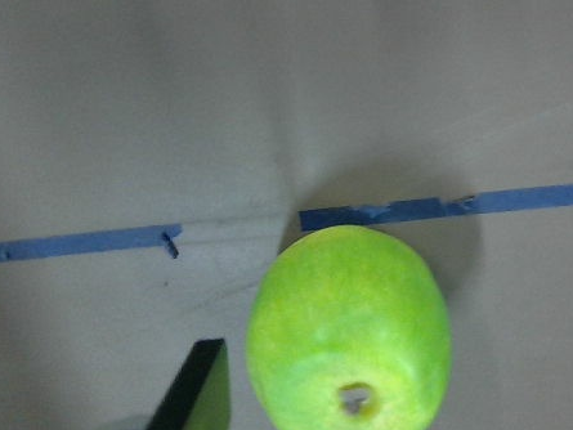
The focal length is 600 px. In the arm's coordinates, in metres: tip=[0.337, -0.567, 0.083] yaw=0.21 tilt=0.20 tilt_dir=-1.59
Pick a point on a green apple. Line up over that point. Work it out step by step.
Green apple: at (349, 330)
Where the gripper would land: (400, 207)
Gap right in the picture ≈ -0.018 m
Gap up in the picture ≈ -0.020 m
Picture right, in the arm's axes = (cos(yaw), sin(yaw)) = (cos(0.21), sin(0.21)) = (0.978, 0.208)
Picture up, in the arm's axes = (-sin(yaw), cos(yaw)) = (-0.208, 0.978)
Move = gap right · picture right + gap up · picture up = -0.018 · (0.978, 0.208) + (-0.020) · (-0.208, 0.978) = (-0.013, -0.023) m
Goal = tip + move = (0.337, -0.567) + (-0.013, -0.023) = (0.324, -0.590) m
Distance to move = √((-0.013)² + (-0.023)²) = 0.026 m
Lined up to begin with (within 0.02 m)? 0.026 ≥ 0.02, so no
